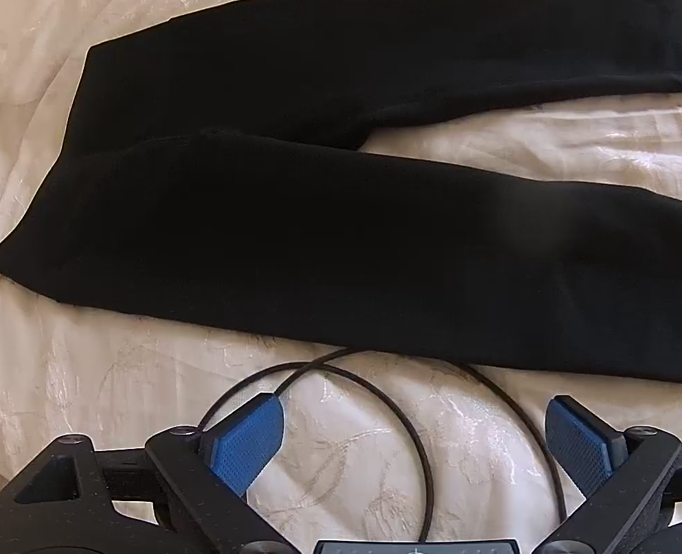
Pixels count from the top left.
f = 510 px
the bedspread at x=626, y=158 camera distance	12.0 inches
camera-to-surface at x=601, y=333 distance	10.5 inches
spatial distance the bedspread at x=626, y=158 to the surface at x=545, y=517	9.6 inches
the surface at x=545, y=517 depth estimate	9.4 inches
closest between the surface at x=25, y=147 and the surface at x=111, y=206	the surface at x=111, y=206
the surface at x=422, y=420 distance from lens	10.8 inches
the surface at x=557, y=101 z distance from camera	13.2 inches
